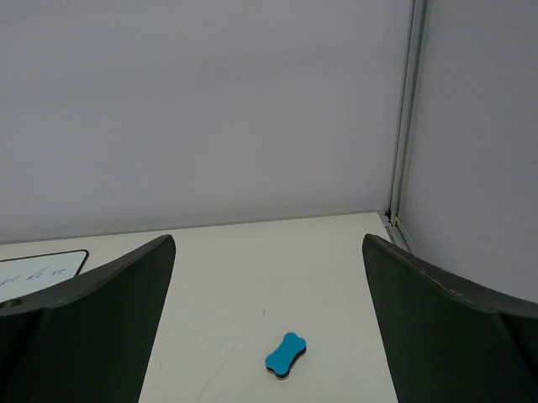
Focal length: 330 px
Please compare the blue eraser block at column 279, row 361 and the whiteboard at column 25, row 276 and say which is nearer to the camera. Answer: blue eraser block
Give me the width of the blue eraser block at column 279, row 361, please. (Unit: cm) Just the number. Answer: 3.4
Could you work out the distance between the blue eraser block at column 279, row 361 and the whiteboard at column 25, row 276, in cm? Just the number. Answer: 66.3
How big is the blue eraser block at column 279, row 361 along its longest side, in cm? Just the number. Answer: 7.1
